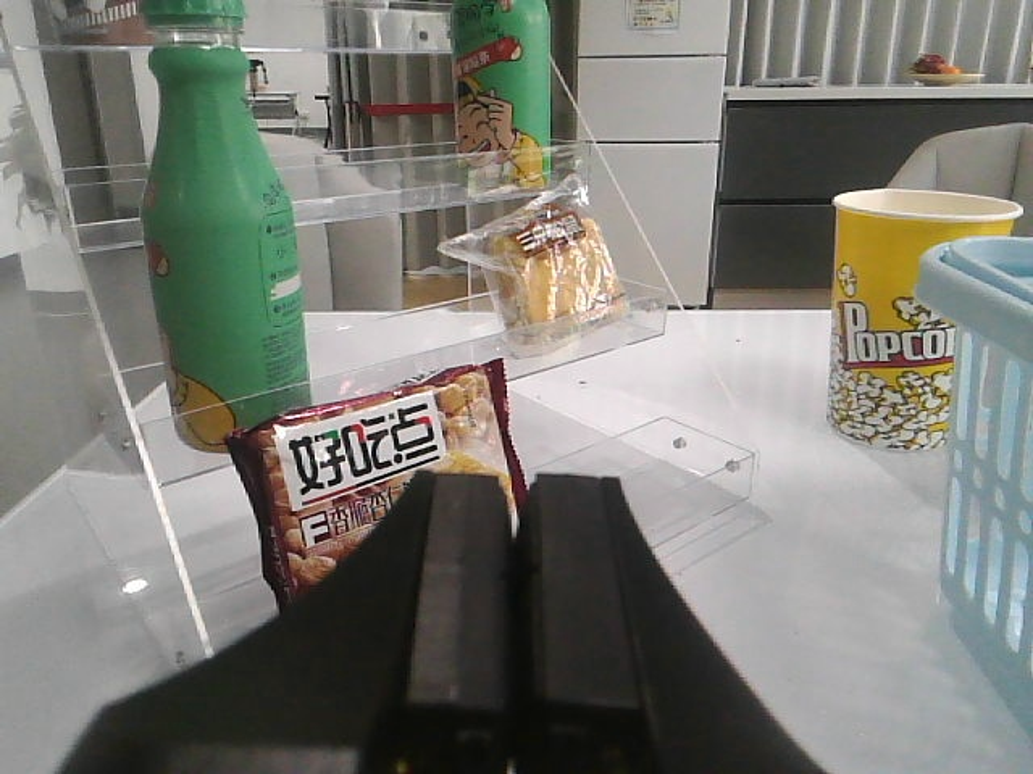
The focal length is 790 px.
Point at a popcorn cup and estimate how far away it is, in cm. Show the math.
Position in the image: (903, 315)
Endpoints: (911, 451), (929, 190)
Size in pixels = √((929 − 911)² + (451 − 190)²) = 262 px
Real size ≈ 19.8 cm
Depth = focal length × real size ÷ size in pixels = 790 × 19.8 ÷ 262 = 59.7 cm
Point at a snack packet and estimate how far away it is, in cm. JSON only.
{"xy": [378, 478], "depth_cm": 36.3}
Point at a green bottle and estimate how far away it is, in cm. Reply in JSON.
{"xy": [223, 241], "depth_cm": 34.4}
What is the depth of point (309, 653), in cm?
7.1
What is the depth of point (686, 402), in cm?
68.1
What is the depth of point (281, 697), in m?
0.065
